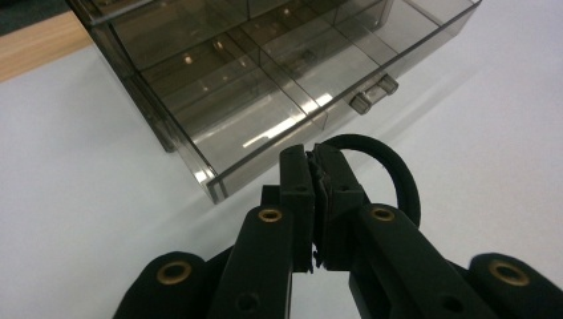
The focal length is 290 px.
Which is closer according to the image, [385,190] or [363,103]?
[363,103]

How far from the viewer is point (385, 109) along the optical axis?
0.764 ft

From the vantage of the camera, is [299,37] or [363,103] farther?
[299,37]

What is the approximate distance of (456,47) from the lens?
26.9 centimetres

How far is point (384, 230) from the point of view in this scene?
6.6 centimetres

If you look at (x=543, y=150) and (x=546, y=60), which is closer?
(x=543, y=150)

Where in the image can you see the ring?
(399,173)

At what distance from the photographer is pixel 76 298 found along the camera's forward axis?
0.543 feet

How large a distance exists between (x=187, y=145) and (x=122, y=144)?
9.6 centimetres

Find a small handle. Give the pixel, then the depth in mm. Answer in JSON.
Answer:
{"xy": [375, 93], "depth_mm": 176}

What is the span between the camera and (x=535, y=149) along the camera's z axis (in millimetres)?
217

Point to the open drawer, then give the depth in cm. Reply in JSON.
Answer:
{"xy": [252, 113], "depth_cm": 22.8}

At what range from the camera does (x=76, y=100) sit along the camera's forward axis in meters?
0.23

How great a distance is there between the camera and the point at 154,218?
0.617 ft

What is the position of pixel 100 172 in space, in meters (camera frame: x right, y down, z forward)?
(-0.129, 0.009, 0.203)

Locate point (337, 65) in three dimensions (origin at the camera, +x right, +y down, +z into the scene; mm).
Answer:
(50, -83, 255)

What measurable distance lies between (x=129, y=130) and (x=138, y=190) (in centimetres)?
5.2

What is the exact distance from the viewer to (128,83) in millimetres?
149

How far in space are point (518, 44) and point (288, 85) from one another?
0.23 metres

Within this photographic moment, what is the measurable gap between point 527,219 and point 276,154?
6.90 inches
